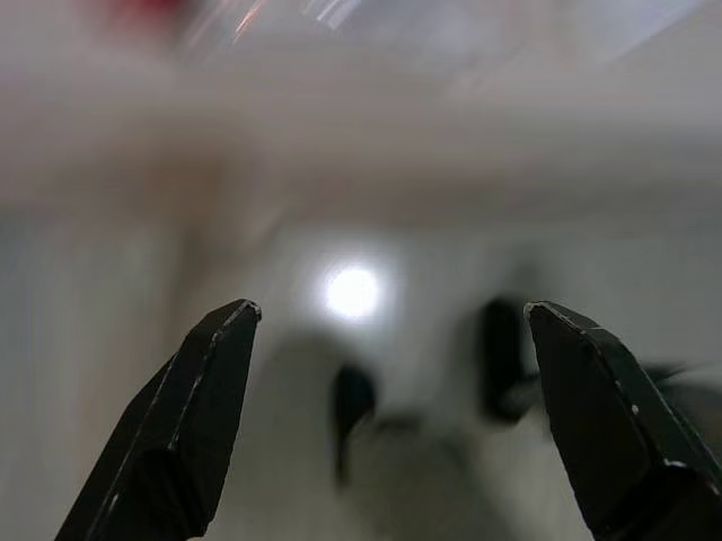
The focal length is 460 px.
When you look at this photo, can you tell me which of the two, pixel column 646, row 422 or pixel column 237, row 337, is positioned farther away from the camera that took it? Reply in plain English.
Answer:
Given pixel column 646, row 422 and pixel column 237, row 337, the farther one from the lens is pixel column 237, row 337.
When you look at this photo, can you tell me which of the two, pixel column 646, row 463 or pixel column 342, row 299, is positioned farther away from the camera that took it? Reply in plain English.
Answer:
Given pixel column 646, row 463 and pixel column 342, row 299, the farther one from the lens is pixel column 342, row 299.
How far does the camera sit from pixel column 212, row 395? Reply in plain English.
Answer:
Judging by eye, pixel column 212, row 395 is 81 millimetres from the camera.
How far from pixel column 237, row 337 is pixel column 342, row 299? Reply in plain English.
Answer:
Taking depth into account, pixel column 342, row 299 and pixel column 237, row 337 are 555 millimetres apart.
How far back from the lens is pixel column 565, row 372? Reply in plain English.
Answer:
The distance from the camera to pixel column 565, row 372 comes out to 93 millimetres.
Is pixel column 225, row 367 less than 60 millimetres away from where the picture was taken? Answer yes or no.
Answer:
no
